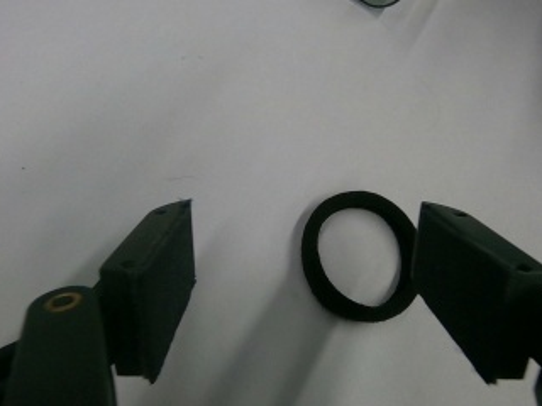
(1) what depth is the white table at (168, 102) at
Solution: 14.6 cm
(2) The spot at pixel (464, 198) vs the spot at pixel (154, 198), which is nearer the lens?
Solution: the spot at pixel (154, 198)
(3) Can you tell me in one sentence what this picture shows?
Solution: A black ring stands or lies between the two dark jaws of a gripper, over a pale surface, with part of another object just visible at the top edge.
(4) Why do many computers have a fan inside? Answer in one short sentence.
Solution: A fan moves air over the hot parts to keep them from overheating.
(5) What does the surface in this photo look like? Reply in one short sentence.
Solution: It is a plain, pale surface with a few tiny specks and soft shadows.
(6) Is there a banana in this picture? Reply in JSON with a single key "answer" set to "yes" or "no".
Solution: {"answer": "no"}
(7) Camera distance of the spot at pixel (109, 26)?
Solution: 15.4 cm
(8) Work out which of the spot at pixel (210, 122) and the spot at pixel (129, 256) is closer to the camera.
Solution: the spot at pixel (129, 256)
